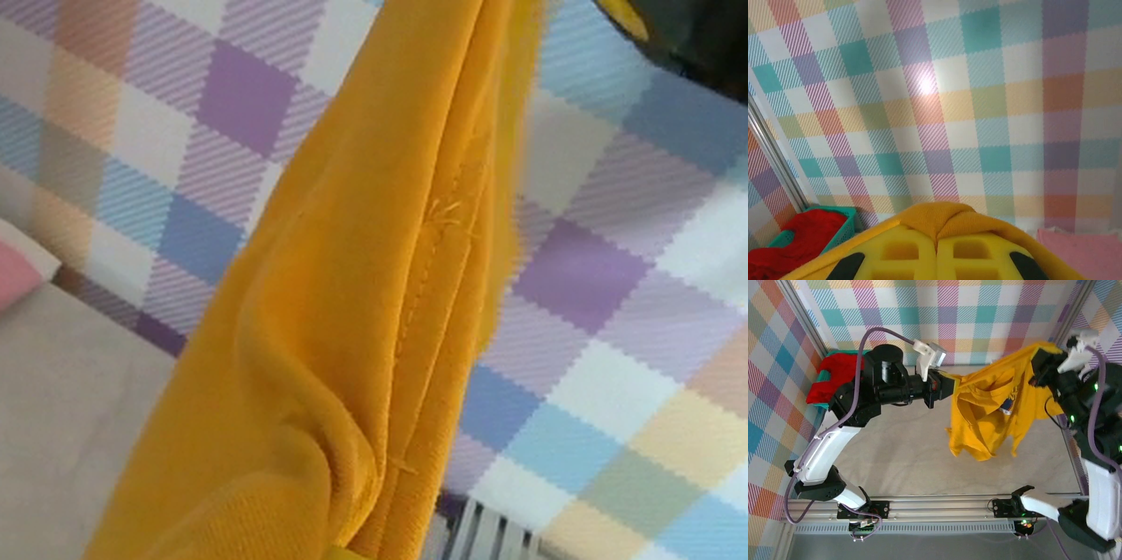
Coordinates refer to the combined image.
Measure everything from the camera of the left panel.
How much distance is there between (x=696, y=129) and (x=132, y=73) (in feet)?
1.693

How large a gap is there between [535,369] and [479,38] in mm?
644

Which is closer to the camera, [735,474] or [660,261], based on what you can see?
[660,261]

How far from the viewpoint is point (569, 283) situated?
692 mm

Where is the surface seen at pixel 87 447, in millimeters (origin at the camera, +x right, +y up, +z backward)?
(-275, -160, -673)

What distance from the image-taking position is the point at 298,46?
668mm

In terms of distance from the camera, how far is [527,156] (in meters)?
0.649

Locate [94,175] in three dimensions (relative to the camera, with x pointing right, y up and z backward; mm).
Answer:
(-314, 118, -800)

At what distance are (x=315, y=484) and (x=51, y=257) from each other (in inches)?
32.63

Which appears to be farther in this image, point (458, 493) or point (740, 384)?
point (458, 493)

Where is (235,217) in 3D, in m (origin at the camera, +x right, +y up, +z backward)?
(-0.147, 0.065, -0.770)

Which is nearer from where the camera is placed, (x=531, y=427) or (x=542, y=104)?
(x=542, y=104)

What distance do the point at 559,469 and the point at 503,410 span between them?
0.087m

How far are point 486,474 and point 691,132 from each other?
40.8 cm

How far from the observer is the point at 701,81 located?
0.226 m

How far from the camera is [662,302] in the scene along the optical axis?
67.4 centimetres

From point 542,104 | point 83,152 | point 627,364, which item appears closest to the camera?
point 542,104

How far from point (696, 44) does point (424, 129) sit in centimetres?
13.3

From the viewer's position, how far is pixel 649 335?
692 mm

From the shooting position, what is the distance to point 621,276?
2.211 ft

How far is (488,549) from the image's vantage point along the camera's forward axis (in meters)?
0.786

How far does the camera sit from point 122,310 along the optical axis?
2.890ft

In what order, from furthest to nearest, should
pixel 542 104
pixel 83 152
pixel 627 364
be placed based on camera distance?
pixel 83 152, pixel 627 364, pixel 542 104
